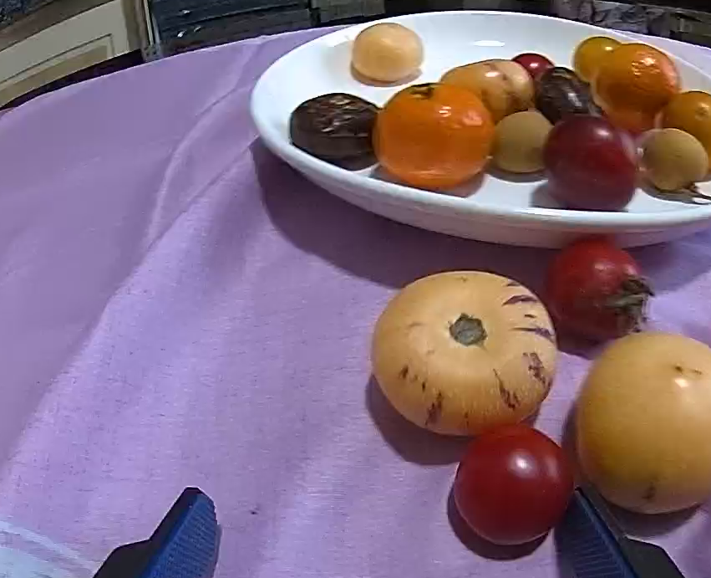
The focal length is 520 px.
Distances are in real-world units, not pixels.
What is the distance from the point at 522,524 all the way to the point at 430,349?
0.045 meters

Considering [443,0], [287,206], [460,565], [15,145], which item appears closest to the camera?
[460,565]

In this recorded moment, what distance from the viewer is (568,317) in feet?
0.464

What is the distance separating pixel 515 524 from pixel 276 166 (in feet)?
0.601

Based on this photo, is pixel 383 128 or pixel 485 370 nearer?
pixel 485 370

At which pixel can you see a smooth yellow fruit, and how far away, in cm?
[660, 422], 9.4 cm

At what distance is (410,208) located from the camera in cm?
16.1

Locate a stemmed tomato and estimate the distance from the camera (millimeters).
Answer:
(597,289), 134 millimeters

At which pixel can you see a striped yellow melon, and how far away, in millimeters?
[464, 351], 116 millimeters

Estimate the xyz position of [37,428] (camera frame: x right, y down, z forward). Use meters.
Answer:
(-0.093, 0.037, 0.125)

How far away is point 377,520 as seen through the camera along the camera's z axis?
120mm

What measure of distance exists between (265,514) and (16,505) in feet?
0.238

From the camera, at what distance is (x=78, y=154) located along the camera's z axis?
0.319 metres

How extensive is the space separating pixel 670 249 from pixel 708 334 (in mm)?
41

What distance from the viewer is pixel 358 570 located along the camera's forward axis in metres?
0.111

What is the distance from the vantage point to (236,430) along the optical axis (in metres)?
0.144

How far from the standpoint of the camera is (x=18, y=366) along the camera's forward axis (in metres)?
0.175

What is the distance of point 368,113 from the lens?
21.3cm

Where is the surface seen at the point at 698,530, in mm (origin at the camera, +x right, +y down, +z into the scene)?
(89, 60, 100)

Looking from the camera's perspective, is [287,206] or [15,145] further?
[15,145]
